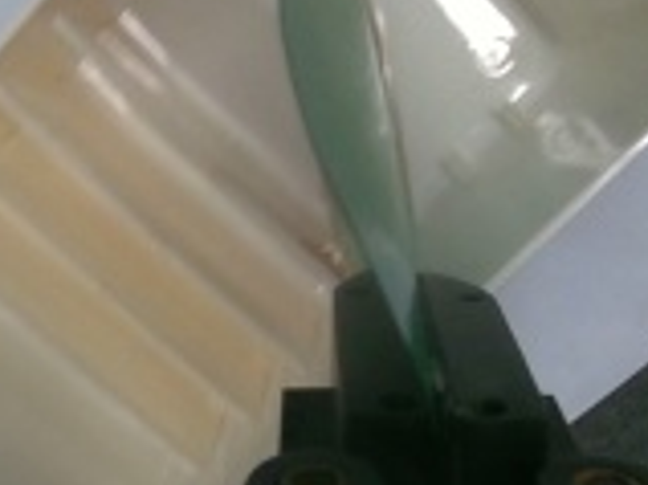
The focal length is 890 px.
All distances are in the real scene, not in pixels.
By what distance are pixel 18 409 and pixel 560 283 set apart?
204 millimetres

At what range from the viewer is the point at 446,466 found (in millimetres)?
81

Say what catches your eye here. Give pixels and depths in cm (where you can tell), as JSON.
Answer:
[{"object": "thin green packet", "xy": [336, 30]}, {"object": "tray", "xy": [83, 295], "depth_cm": 29.7}]

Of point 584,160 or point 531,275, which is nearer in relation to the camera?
point 584,160

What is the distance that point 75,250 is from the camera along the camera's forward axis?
297mm

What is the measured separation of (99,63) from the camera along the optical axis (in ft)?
0.999

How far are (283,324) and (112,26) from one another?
11.9 cm

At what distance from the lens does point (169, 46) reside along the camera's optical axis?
307 mm

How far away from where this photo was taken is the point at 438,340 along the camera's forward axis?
9.9 cm

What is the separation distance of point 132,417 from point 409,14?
172mm

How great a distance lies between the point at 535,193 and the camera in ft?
0.864

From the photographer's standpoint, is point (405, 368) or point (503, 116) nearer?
point (405, 368)

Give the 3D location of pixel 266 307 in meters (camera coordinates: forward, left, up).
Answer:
(0.322, 0.021, -0.024)

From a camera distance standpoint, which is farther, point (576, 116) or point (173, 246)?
point (173, 246)

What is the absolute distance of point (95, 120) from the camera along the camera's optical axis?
306 mm

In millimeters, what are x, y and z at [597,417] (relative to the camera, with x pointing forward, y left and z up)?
(1093, -341, -219)

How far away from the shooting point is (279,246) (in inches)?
12.66

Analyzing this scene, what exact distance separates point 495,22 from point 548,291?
104 millimetres
